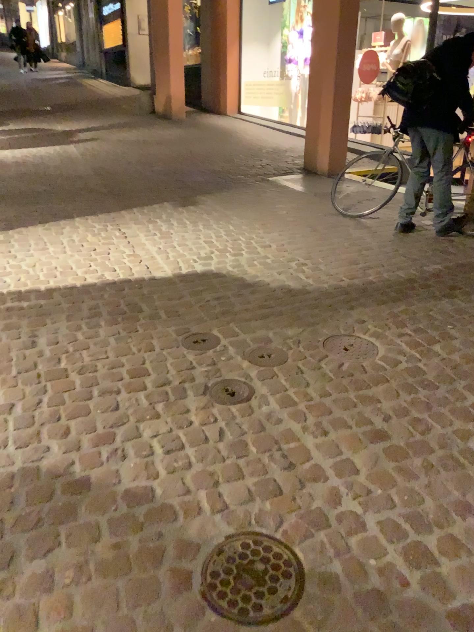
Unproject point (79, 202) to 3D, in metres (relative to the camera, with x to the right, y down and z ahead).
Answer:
(-1.42, -0.97, 4.77)

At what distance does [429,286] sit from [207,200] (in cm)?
238

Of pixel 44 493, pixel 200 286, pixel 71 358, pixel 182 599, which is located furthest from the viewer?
pixel 200 286

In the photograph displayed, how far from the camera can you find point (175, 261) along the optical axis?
3641mm

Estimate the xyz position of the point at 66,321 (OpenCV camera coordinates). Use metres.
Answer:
(-0.90, 0.06, 2.79)

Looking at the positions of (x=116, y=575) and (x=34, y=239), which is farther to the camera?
(x=34, y=239)

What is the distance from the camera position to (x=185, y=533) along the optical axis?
1.58 meters

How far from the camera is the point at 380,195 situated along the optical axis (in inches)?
189

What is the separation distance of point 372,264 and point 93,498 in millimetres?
2623

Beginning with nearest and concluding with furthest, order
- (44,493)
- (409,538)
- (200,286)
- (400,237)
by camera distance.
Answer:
(409,538) → (44,493) → (200,286) → (400,237)

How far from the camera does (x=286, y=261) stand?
3691 millimetres

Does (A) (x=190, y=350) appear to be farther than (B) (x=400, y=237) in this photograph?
No

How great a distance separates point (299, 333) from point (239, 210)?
2.24 m

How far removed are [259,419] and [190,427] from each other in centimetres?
28

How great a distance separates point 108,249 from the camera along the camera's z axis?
12.5ft

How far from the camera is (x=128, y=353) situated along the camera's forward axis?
99.3 inches

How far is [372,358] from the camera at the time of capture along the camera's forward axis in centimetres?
255

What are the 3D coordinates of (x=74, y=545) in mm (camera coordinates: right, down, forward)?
(-467, 683, 1516)

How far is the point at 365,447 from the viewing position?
6.43 ft

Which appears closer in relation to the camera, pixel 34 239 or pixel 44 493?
pixel 44 493

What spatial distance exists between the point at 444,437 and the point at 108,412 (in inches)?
51.7

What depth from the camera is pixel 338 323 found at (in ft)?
9.41

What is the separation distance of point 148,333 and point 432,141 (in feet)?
8.71
